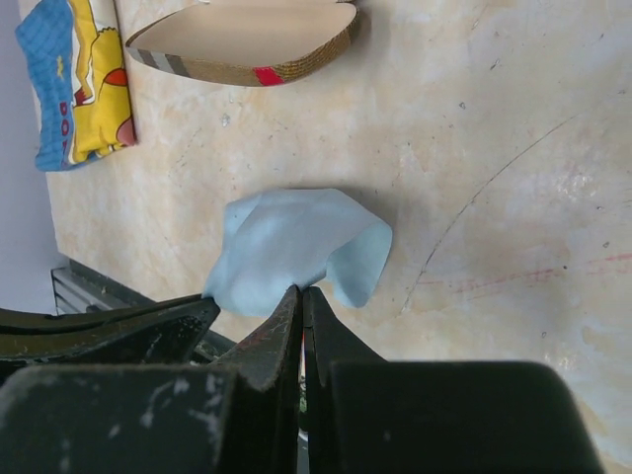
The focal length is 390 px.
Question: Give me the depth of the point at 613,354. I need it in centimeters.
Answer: about 13.1 centimeters

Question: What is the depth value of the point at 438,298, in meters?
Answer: about 0.174 meters

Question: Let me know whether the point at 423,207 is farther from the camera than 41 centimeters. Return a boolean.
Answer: false

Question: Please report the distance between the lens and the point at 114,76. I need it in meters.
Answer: about 0.344 meters

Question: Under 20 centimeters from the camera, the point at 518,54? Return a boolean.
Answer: true

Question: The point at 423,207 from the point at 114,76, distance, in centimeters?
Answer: about 31.6 centimeters

